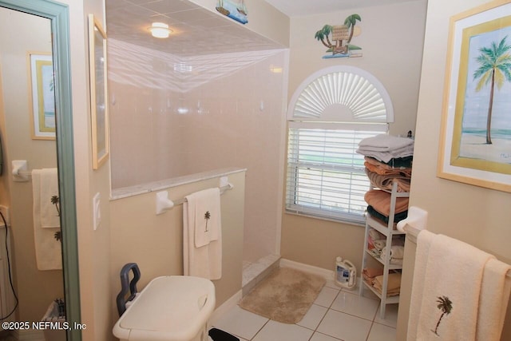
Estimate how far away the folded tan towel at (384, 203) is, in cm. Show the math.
Edges: (364, 197), (407, 209)
Real size ≈ 35.2 cm
Size in the image = √((407 − 364)² + (209 − 197)²) = 45 px
Focal length ≈ 320 px
Distance from the camera = focal length × real size ÷ size in the image = 320 × 35.2 ÷ 45 = 250.3 cm
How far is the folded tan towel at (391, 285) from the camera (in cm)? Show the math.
Edges: (372, 284), (400, 284)
Real size ≈ 22.0 cm
Size in the image = 400 − 372 = 28 px
Distance from the camera = focal length × real size ÷ size in the image = 320 × 22.0 ÷ 28 = 251.4 cm
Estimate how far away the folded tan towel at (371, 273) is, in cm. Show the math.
Edges: (362, 272), (382, 272)
Real size ≈ 17.2 cm
Size in the image = 382 − 362 = 20 px
Distance from the camera = focal length × real size ÷ size in the image = 320 × 17.2 ÷ 20 = 275.2 cm
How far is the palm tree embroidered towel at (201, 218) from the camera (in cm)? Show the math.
Edges: (202, 190), (207, 244)
Real size ≈ 34.3 cm
Size in the image = √((207 − 202)² + (244 − 190)²) = 54 px
Distance from the camera = focal length × real size ÷ size in the image = 320 × 34.3 ÷ 54 = 203.3 cm
